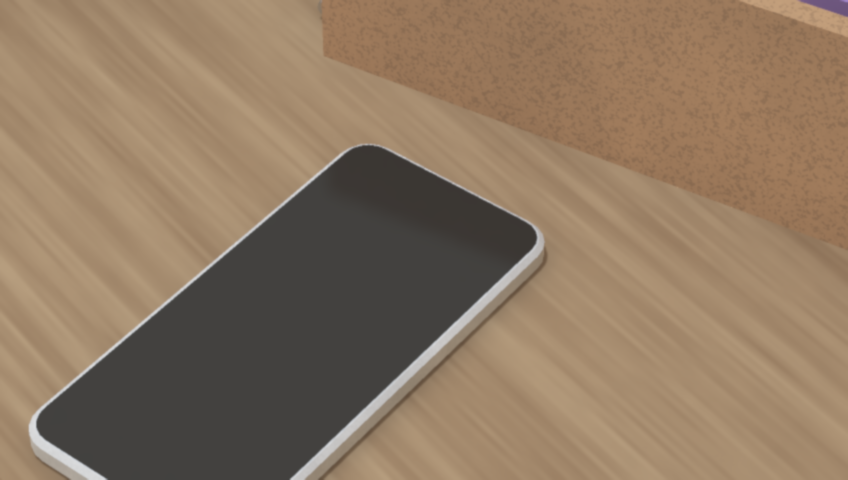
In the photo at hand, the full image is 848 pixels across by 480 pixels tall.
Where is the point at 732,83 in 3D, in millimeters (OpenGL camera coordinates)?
(87, 44, -676)

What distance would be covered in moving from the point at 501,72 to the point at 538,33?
0.023 metres

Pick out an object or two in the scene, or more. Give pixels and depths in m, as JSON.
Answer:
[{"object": "phone", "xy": [295, 332], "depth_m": 0.658}]

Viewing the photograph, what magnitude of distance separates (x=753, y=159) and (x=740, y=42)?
4.1cm

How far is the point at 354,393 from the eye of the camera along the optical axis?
642 millimetres

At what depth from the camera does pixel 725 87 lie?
0.678 m

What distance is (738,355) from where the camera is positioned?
2.176 ft

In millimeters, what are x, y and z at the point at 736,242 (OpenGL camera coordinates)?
(90, -1, -695)

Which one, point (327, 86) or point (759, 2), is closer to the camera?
point (759, 2)

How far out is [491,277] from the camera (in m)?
0.673

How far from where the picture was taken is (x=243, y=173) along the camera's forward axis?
716 mm

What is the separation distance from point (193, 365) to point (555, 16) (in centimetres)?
14.7

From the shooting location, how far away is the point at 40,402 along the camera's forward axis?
650 millimetres

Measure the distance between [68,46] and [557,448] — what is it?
0.731 feet

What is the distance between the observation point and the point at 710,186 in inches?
27.76

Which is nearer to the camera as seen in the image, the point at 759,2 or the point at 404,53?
the point at 759,2

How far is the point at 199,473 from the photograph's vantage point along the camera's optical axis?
62.2 centimetres
